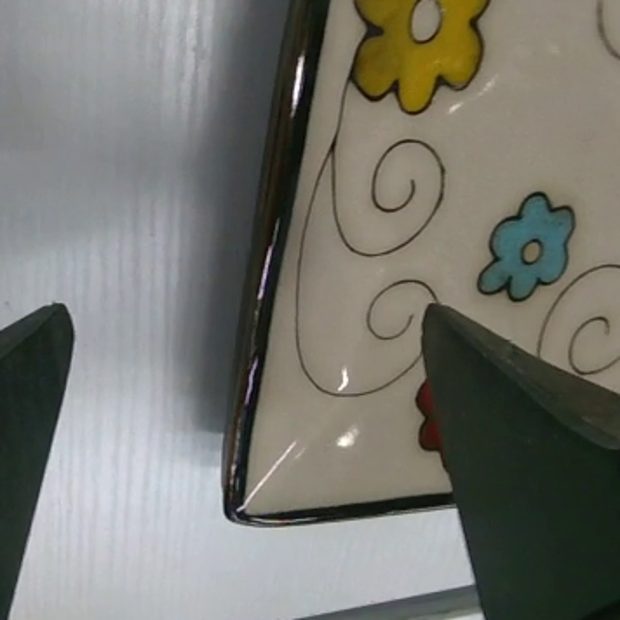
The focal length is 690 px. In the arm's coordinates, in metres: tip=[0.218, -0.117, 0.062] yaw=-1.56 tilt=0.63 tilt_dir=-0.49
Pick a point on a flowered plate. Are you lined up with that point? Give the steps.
Flowered plate: pixel (539, 107)
Going straight down, the gripper lands at: (183, 240)
Offset right in the picture: about 0.101 m
Offset up in the picture: about 0.037 m
Picture right, in the arm's axes = (cos(yaw), sin(yaw)) = (cos(-1.56), sin(-1.56)) = (0.011, -1.000)
Picture up, in the arm's axes = (-sin(yaw), cos(yaw)) = (1.000, 0.011)
Move = offset right * picture right + offset up * picture up = 0.101 * (0.011, -1.000) + 0.037 * (1.000, 0.011) = (0.038, -0.101) m
New position = tip + move = (0.218, -0.117) + (0.038, -0.101) = (0.256, -0.218) m
Distance to move = sqrt(0.038^2 + (-0.101)^2) = 0.108 m
Lined up (within 0.02 m)? 0.108 >= 0.02, so no
